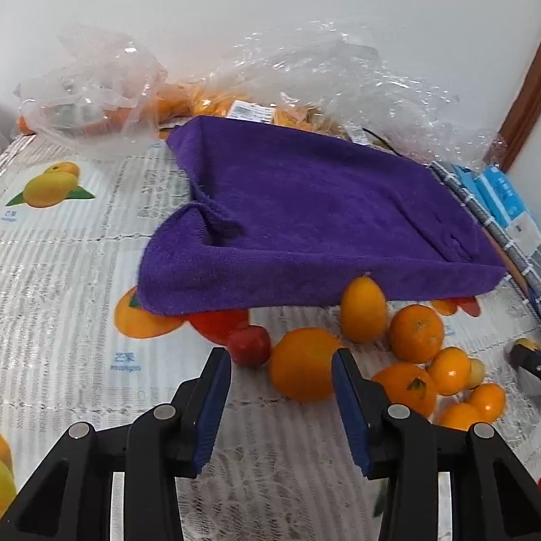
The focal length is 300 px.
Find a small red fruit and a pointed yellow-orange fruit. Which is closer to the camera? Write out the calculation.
Small red fruit: pixel (249, 343), depth ≈ 15.1 cm
Pointed yellow-orange fruit: pixel (362, 309), depth ≈ 17.6 cm
Comparison: 15.1 < 17.6
Closer: small red fruit
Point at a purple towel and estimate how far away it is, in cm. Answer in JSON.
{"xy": [310, 215], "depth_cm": 25.7}
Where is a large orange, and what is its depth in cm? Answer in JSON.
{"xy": [305, 365], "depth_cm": 14.0}
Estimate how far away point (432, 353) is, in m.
0.175
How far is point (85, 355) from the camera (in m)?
0.131
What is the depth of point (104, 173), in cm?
22.6
